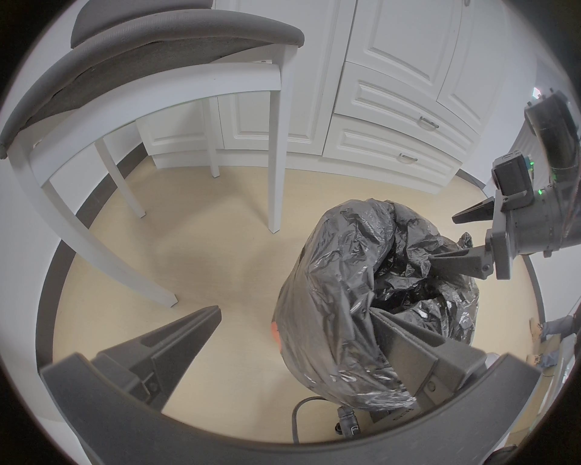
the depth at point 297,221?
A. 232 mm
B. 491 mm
B
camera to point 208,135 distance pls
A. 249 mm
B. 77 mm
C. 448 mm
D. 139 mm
C
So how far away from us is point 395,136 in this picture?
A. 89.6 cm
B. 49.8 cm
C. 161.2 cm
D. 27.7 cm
B
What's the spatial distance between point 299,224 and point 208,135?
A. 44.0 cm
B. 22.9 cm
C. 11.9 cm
A
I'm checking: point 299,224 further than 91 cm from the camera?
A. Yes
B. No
B
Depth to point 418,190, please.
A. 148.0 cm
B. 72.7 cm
B
